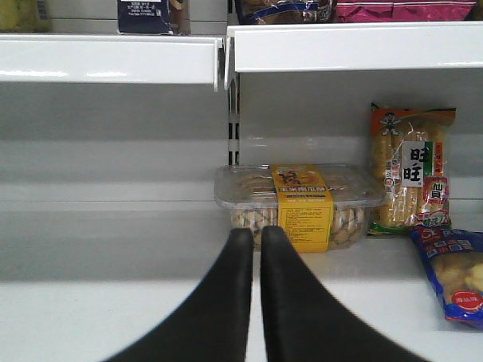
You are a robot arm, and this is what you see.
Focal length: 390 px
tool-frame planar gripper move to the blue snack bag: 24.5 centimeters to the right; 21.7 centimeters down
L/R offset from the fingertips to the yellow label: 6.6 centimeters to the right
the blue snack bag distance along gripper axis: 27.3 centimeters
